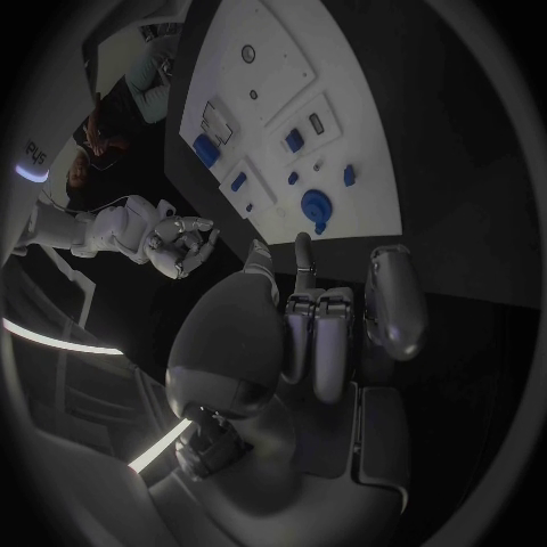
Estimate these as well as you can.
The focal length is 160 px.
How far back from the lens is pixel (223, 186) in inches? Leave out the unit.
Answer:
14
Estimate how far pixel (324, 212) lies from pixel (196, 204) in the physical scene. In inches, please. Leave out the unit.
Answer:
21
Say the depth of pixel (324, 212). In inches, please. Leave out the unit.
Answer:
10
